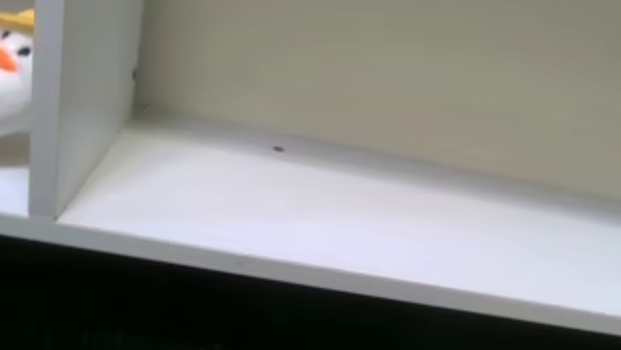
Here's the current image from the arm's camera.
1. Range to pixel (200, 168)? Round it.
approx. 15 in
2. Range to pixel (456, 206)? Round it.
approx. 17 in
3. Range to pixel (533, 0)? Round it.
approx. 18 in
